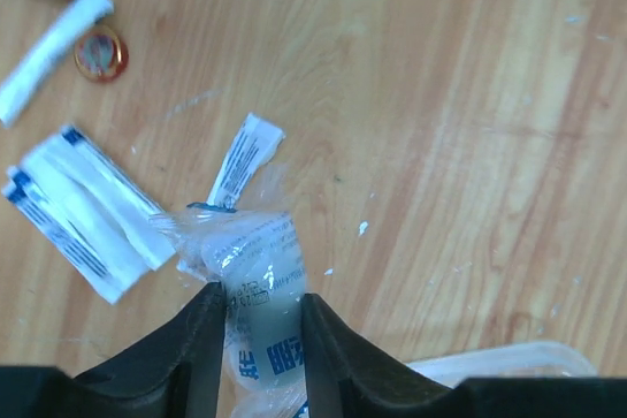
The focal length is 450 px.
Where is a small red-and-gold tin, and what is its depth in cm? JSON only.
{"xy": [101, 53], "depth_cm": 21.8}
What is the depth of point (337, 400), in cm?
7.2
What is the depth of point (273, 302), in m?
0.14
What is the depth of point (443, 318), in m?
0.21
